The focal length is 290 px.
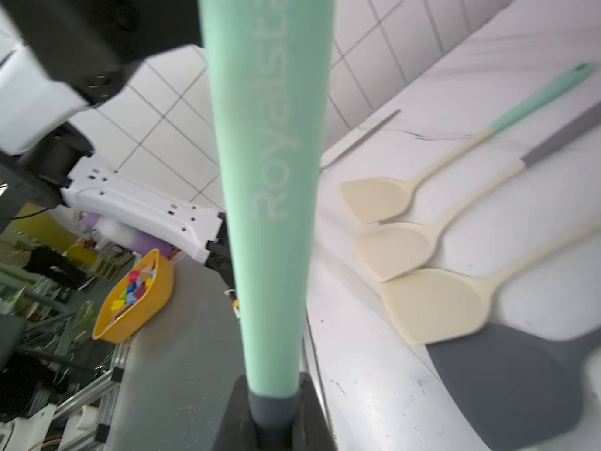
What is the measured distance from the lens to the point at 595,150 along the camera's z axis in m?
0.324

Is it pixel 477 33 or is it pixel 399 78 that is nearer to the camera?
pixel 477 33

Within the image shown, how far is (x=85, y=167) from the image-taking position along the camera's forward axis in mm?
347

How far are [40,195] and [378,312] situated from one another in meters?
0.428

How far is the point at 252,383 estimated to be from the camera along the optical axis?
0.071 metres

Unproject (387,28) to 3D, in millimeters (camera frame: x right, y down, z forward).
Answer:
(164, -352, 580)

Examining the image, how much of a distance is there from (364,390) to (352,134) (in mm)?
437

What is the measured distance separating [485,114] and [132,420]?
0.789 metres

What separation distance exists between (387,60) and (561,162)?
1.269 ft

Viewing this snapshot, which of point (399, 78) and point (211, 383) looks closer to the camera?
point (211, 383)

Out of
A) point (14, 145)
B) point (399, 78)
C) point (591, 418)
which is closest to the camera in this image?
point (591, 418)

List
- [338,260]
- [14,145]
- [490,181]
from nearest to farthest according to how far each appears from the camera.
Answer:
[14,145] < [490,181] < [338,260]

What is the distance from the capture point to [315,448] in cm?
6.6

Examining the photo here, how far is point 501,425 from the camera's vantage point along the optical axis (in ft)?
0.716

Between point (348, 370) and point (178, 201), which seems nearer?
point (348, 370)

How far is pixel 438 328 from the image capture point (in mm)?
288

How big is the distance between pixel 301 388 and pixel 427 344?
0.772ft

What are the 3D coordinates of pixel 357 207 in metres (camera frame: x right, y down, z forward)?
(0.078, -0.024, 0.426)

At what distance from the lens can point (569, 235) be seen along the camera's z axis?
298 mm

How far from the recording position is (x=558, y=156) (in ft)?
1.121

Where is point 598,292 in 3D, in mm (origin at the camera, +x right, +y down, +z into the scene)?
(243, 51, 267)

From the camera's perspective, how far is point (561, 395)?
23.0cm

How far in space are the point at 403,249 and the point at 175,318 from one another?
0.530 metres
